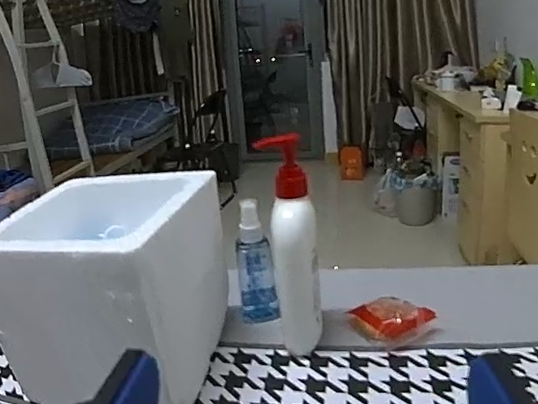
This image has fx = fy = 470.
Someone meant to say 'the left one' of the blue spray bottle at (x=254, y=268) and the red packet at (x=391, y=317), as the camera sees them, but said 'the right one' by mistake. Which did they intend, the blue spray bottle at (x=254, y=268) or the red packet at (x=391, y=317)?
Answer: The blue spray bottle.
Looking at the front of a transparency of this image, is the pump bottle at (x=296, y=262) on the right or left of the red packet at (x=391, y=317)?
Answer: Left.
